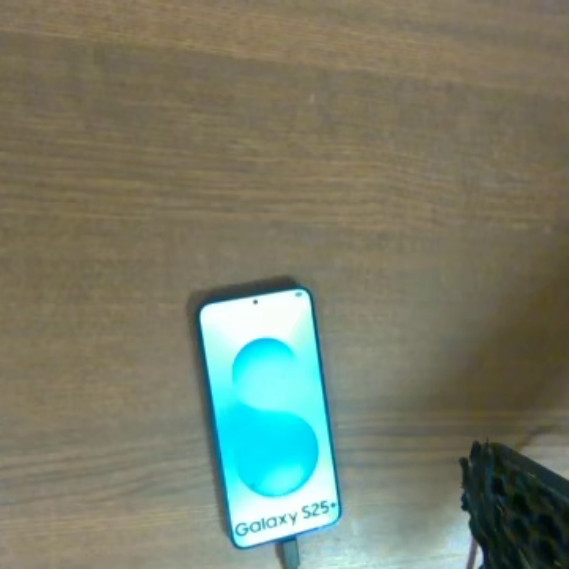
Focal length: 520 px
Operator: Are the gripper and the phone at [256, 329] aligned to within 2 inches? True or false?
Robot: False.
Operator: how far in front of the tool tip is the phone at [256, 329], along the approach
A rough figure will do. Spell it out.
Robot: Eight inches.
